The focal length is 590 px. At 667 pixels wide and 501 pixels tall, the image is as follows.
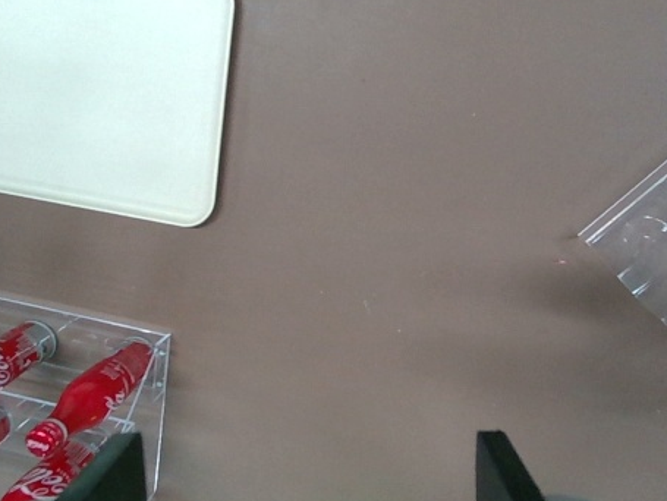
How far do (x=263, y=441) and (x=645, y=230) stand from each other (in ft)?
1.55

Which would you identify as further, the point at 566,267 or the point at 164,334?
the point at 164,334

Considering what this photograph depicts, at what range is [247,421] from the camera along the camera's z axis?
2.233 ft

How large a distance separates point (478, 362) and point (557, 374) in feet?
0.28

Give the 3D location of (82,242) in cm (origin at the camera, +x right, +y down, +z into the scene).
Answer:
(-27.5, -0.9, 65.0)

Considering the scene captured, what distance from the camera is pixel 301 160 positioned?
0.60m

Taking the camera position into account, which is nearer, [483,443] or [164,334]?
[483,443]

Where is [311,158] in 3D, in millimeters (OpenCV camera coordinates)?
(-22, -94, 596)

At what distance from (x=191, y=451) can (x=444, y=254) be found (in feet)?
1.25

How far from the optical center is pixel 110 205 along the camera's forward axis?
24.87 inches

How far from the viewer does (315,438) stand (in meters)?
0.68

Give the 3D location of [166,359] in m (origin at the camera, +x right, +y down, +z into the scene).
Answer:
(-0.190, 0.124, 0.672)

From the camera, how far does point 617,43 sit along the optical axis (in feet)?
1.75

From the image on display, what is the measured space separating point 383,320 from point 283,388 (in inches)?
5.59

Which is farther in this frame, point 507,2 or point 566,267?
point 566,267

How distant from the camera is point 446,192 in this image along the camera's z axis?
589mm

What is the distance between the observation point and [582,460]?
2.120 feet

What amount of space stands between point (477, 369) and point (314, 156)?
0.29 metres

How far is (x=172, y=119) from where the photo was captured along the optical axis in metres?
0.60

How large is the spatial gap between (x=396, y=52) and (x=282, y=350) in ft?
1.12

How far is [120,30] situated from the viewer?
1.922 feet

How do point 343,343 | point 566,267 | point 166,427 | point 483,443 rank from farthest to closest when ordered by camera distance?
1. point 166,427
2. point 343,343
3. point 566,267
4. point 483,443

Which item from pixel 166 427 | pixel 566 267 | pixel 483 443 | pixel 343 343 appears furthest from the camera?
pixel 166 427
